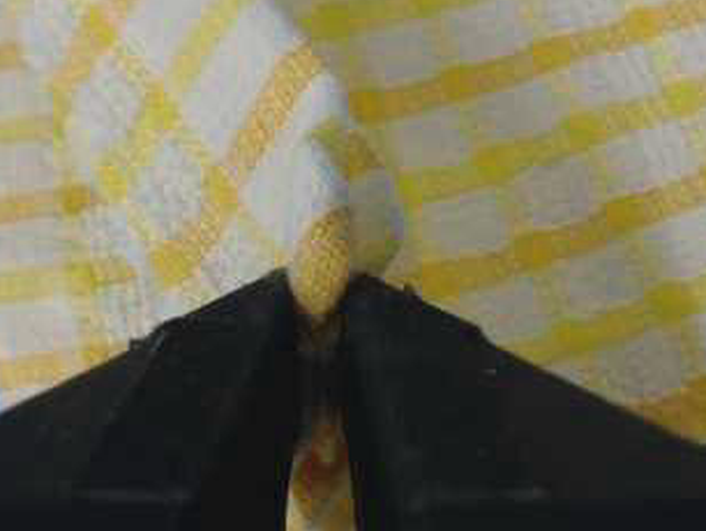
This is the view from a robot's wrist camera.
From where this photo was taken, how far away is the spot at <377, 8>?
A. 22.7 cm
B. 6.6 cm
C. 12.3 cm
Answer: A
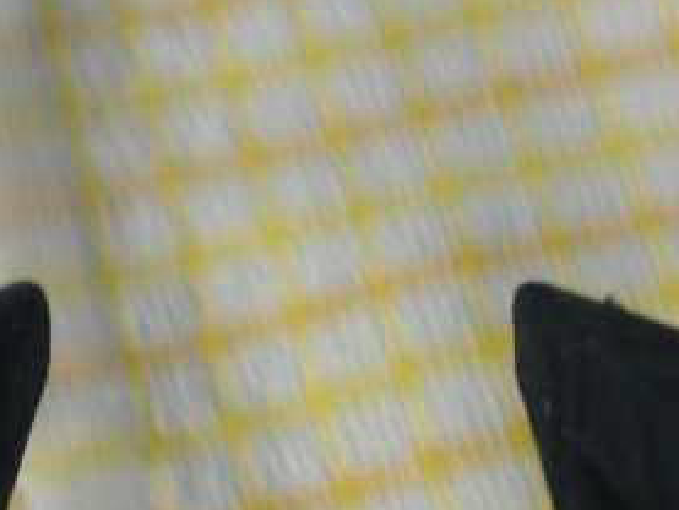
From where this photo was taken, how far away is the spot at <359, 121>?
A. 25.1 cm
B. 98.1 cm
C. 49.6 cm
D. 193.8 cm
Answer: A
